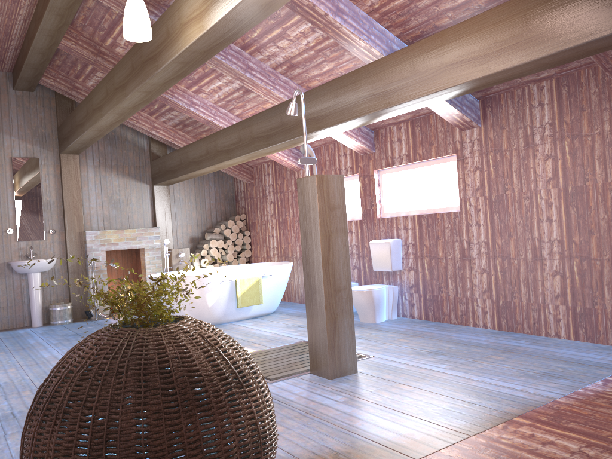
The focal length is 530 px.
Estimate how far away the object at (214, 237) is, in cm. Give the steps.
Edges: (204, 236), (224, 237)
Physical span ≈ 32.6 cm
Span in pixels = √((224 − 204)² + (237 − 236)²) = 20 px
Distance from the camera = focal length × physical span ÷ span in pixels = 530 × 32.6 ÷ 20 = 863.9 cm
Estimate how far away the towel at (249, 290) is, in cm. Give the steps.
Edges: (249, 277), (249, 306)
Physical span ≈ 35.3 cm
Span in pixels = 306 − 277 = 29 px
Distance from the camera = focal length × physical span ÷ span in pixels = 530 × 35.3 ÷ 29 = 645.1 cm
